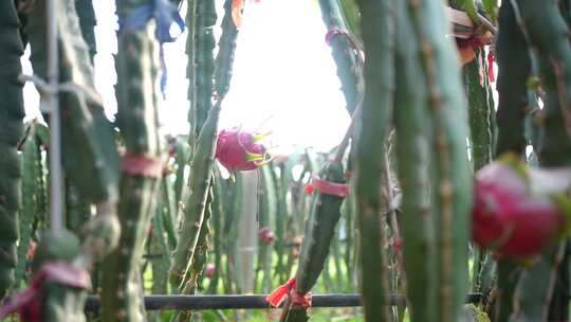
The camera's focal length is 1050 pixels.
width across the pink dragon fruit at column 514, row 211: 0.3 feet.
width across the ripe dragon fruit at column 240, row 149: 0.3 feet.
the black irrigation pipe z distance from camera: 6.1 feet.
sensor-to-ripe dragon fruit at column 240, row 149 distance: 7.4 feet.
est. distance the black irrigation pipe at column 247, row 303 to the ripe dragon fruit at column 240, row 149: 1.6 feet.
